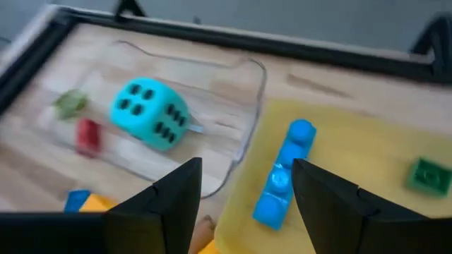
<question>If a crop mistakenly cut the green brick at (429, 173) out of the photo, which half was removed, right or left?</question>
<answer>right</answer>
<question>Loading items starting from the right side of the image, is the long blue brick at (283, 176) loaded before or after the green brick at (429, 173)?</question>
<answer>after</answer>
